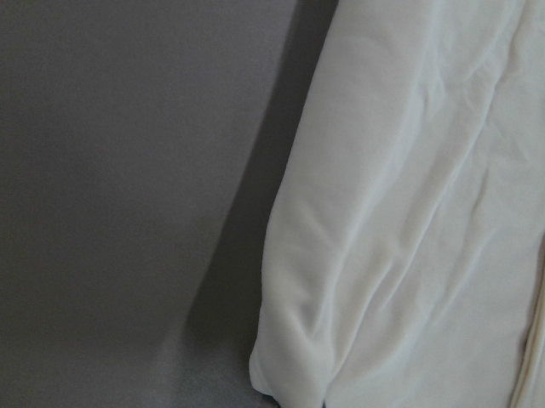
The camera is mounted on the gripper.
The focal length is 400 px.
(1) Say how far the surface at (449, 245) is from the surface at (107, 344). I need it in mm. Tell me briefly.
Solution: Around 166 millimetres, point to point.
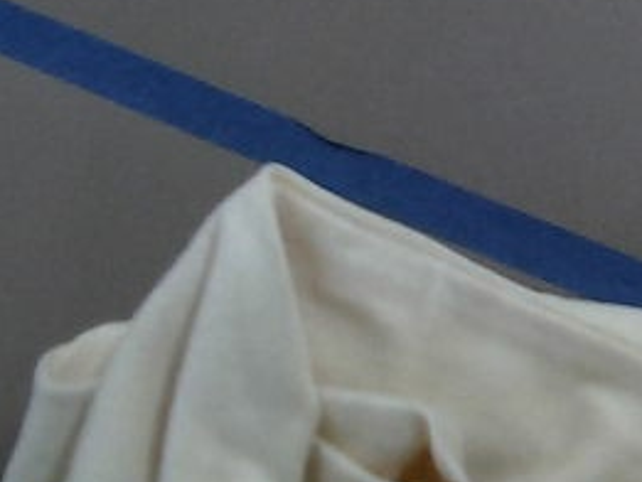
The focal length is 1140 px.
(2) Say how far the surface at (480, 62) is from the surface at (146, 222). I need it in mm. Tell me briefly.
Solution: Around 67 millimetres, point to point.
